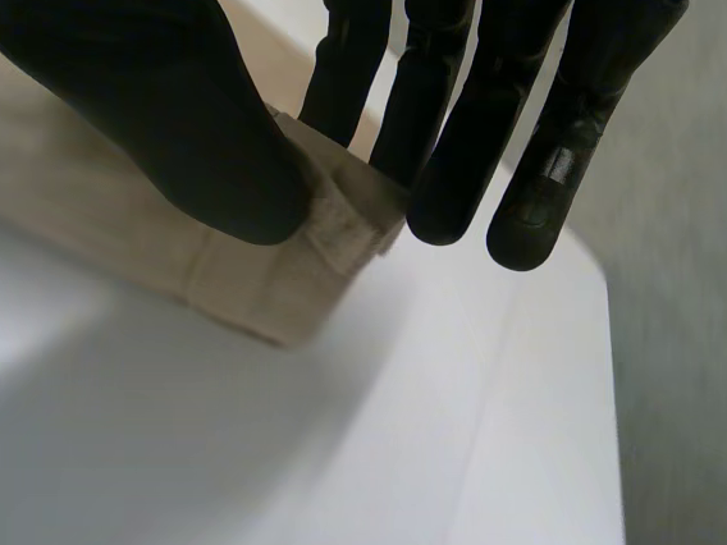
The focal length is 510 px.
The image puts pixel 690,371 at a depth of 65.5 centimetres.
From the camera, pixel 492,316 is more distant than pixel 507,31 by 24.6 centimetres.
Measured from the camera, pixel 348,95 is 15.0 centimetres away.
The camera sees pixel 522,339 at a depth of 37.2 centimetres.
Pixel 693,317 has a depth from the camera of 62.4 centimetres.
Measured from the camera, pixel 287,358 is 22.4 centimetres away.
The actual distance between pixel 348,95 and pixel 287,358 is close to 12.1 centimetres.
